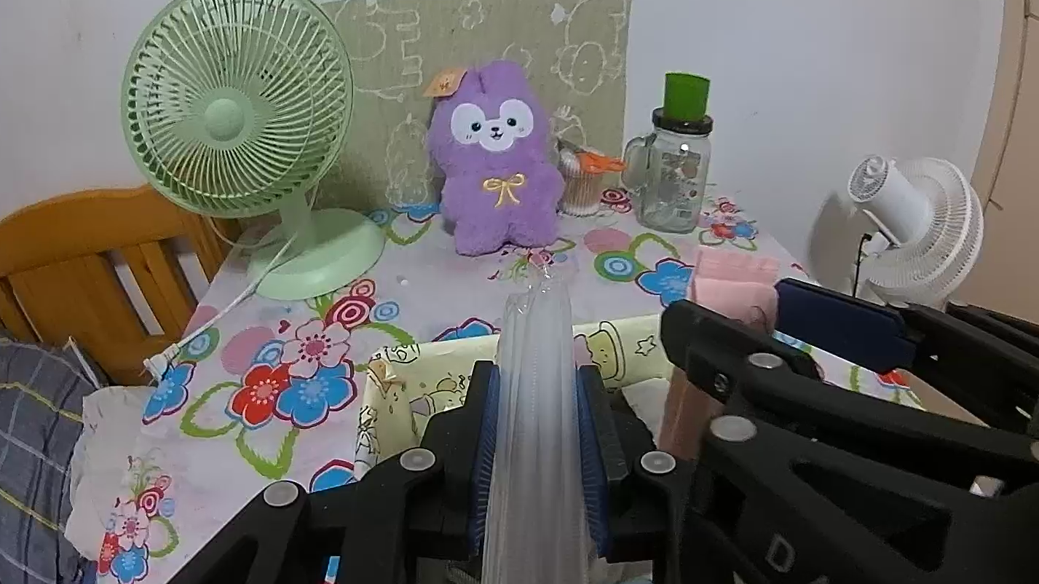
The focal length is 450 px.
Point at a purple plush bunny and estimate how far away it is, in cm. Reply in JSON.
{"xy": [487, 132], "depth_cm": 46.2}
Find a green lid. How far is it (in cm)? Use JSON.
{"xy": [685, 93], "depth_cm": 44.3}
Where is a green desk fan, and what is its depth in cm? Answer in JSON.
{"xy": [236, 93], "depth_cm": 27.0}
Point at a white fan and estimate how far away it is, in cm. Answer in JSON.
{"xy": [916, 218], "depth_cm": 53.8}
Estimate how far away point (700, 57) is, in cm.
54.7
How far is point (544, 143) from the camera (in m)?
0.489
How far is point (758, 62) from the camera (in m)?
0.561
